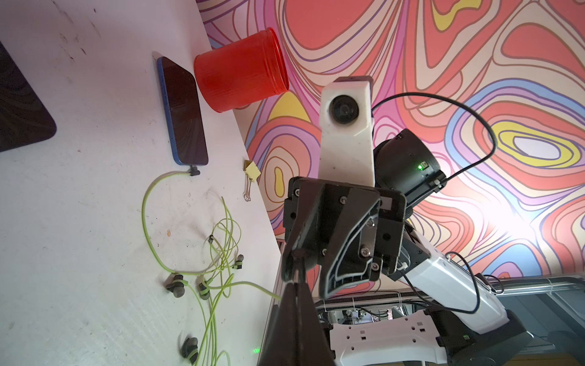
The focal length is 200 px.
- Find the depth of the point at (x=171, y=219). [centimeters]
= 26.5
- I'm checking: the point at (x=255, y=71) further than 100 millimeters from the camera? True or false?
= True
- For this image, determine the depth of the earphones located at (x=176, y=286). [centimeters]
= 24.2
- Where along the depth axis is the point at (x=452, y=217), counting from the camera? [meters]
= 0.609
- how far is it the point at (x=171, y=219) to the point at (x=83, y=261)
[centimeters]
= 9.9
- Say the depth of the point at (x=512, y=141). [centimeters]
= 51.3
